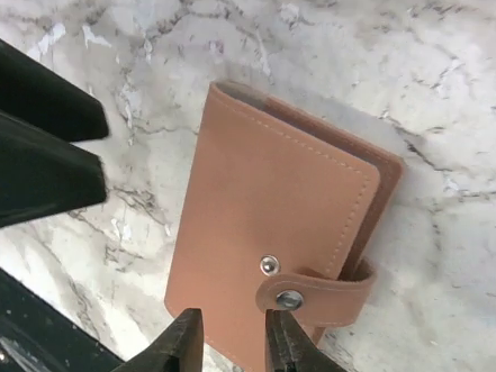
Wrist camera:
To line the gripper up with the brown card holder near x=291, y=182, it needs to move 20 mm right.
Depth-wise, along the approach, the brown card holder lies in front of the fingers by 51 mm.
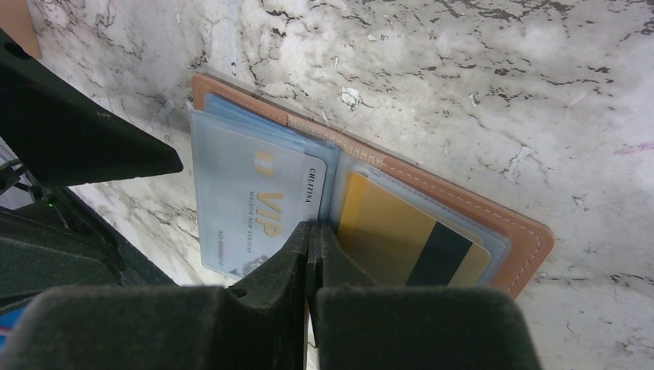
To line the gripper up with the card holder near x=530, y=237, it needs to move 68 mm right.
